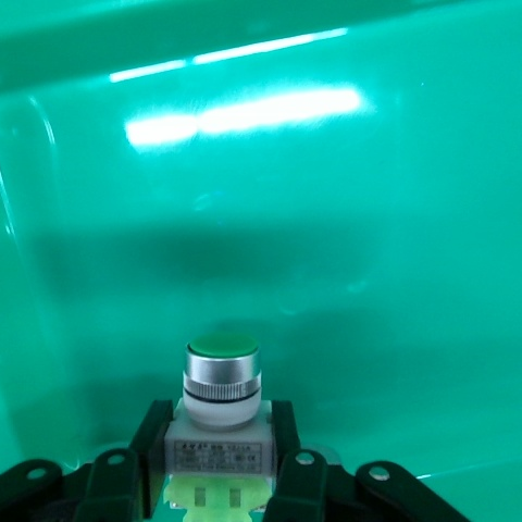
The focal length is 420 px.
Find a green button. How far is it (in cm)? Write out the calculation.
Location: (220, 345)
Endpoints: (189, 345), (257, 345)
Apparent size = 257 - 189 = 68 px
Real size ≈ 2.4 cm
Distance = focal length * real size / apparent size = 420 * 2.4 / 68 = 14.8 cm
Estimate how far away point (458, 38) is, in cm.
17.3
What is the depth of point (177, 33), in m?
0.156
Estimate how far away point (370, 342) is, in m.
0.198
